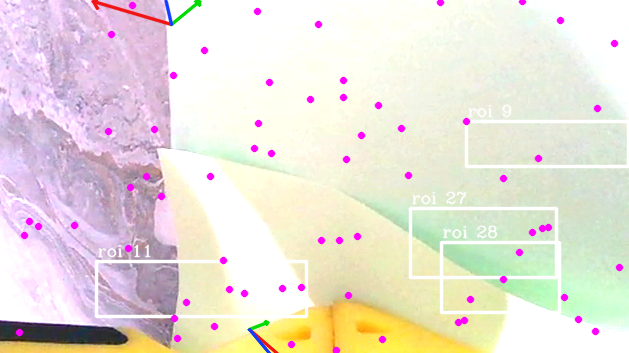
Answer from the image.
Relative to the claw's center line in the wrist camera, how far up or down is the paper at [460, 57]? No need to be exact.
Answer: 2 inches up
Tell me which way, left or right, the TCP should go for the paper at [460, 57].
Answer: right
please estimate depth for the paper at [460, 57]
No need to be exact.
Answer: 3 inches
